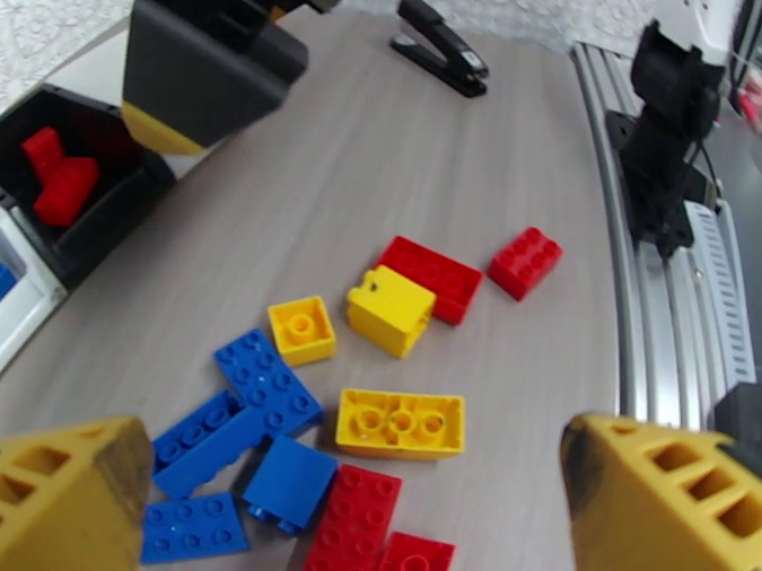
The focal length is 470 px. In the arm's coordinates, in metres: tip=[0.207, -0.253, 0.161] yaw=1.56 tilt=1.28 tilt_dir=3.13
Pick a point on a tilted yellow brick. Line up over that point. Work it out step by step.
Tilted yellow brick: pixel (391, 309)
Going straight down, the gripper lands at: (351, 531)
Offset right in the image: about 0.023 m
Offset up in the image: about 0.121 m
Image right, in the arm's axes = (cos(yaw), sin(yaw)) = (cos(1.56), sin(1.56)) = (0.011, 1.000)
Image up, in the arm's axes = (-sin(yaw), cos(yaw)) = (-1.000, 0.011)
Move = offset right * image right + offset up * image up = 0.023 * (0.011, 1.000) + 0.121 * (-1.000, 0.011) = (-0.121, 0.024) m
Target = tip + move = (0.207, -0.253) + (-0.121, 0.024) = (0.086, -0.229) m
Length of the move = sqrt((-0.121)^2 + 0.024^2) = 0.123 m
Lined up to begin with (within 0.02 m)? 0.123 >= 0.02, so no
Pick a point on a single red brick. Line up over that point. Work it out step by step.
Single red brick: pixel (524, 261)
Going straight down, the gripper lands at: (351, 531)
Offset right in the image: about 0.117 m
Offset up in the image: about 0.165 m
Image right, in the arm's axes = (cos(yaw), sin(yaw)) = (cos(1.56), sin(1.56)) = (0.011, 1.000)
Image up, in the arm's axes = (-sin(yaw), cos(yaw)) = (-1.000, 0.011)
Move = offset right * image right + offset up * image up = 0.117 * (0.011, 1.000) + 0.165 * (-1.000, 0.011) = (-0.164, 0.119) m
Target = tip + move = (0.207, -0.253) + (-0.164, 0.119) = (0.043, -0.134) m
Length of the move = sqrt((-0.164)^2 + 0.119^2) = 0.203 m
Lined up to begin with (within 0.02 m)? 0.203 >= 0.02, so no
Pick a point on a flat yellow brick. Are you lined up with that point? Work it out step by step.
Flat yellow brick: pixel (400, 422)
Going straight down, the gripper lands at: (351, 531)
Offset right in the image: about 0.026 m
Offset up in the image: about 0.061 m
Image right, in the arm's axes = (cos(yaw), sin(yaw)) = (cos(1.56), sin(1.56)) = (0.011, 1.000)
Image up, in the arm's axes = (-sin(yaw), cos(yaw)) = (-1.000, 0.011)
Move = offset right * image right + offset up * image up = 0.026 * (0.011, 1.000) + 0.061 * (-1.000, 0.011) = (-0.061, 0.027) m
Target = tip + move = (0.207, -0.253) + (-0.061, 0.027) = (0.146, -0.226) m
Length of the move = sqrt((-0.061)^2 + 0.027^2) = 0.067 m
Lined up (within 0.02 m)? 0.067 >= 0.02, so no
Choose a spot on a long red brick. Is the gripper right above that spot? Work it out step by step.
Long red brick: pixel (434, 278)
Going straight down, the gripper lands at: (351, 531)
Offset right in the image: about 0.052 m
Offset up in the image: about 0.151 m
Image right, in the arm's axes = (cos(yaw), sin(yaw)) = (cos(1.56), sin(1.56)) = (0.011, 1.000)
Image up, in the arm's axes = (-sin(yaw), cos(yaw)) = (-1.000, 0.011)
Move = offset right * image right + offset up * image up = 0.052 * (0.011, 1.000) + 0.151 * (-1.000, 0.011) = (-0.150, 0.054) m
Target = tip + move = (0.207, -0.253) + (-0.150, 0.054) = (0.057, -0.199) m
Length of the move = sqrt((-0.150)^2 + 0.054^2) = 0.159 m
Lined up (within 0.02 m)? 0.159 >= 0.02, so no
